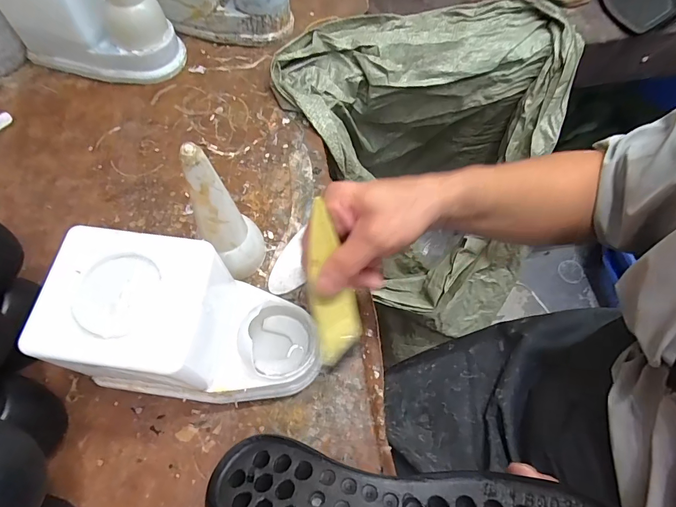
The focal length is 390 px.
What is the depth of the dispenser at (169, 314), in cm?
32.0
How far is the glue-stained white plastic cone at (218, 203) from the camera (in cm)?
34.3
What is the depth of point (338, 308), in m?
0.292
